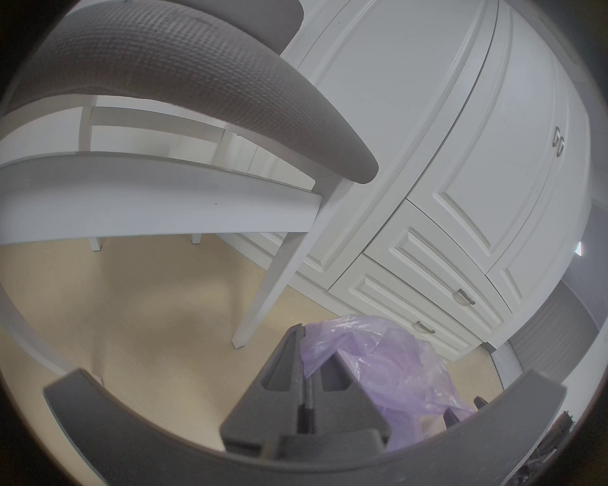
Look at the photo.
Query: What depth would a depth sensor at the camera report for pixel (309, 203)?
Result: 144 mm, roughly.
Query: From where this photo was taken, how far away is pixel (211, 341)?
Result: The depth is 310 mm.
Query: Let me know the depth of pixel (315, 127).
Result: It's 64 mm away.
